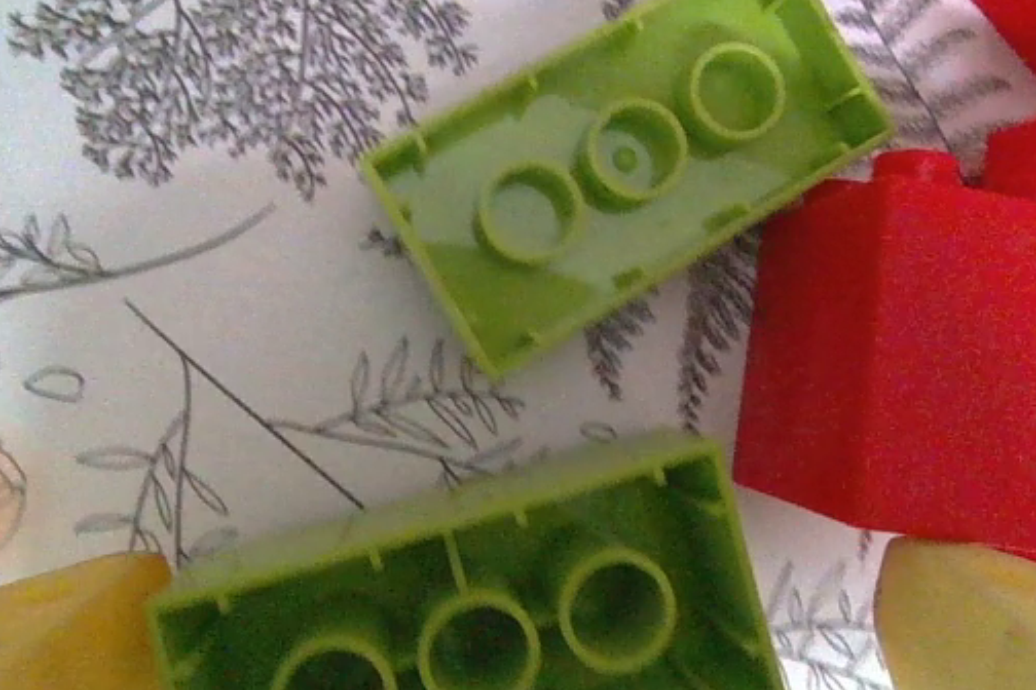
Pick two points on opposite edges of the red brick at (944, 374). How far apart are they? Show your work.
True size ≈ 3.8 cm
Edge pixels: (915, 535), (979, 190)
Size in the image = √((979 - 915)² + (535 - 190)²) = 351 px
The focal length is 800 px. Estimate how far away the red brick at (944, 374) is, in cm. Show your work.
Distance from the camera = focal length · true size / size in the image = 800 · 3.8 / 351 = 8.7 cm
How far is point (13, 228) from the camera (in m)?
0.10
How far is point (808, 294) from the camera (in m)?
0.10
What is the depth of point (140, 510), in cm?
10.3
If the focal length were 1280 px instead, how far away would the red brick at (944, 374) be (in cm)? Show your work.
Distance from the camera = focal length · true size / size in the image = 1280 · 3.8 / 351 = 13.9 cm
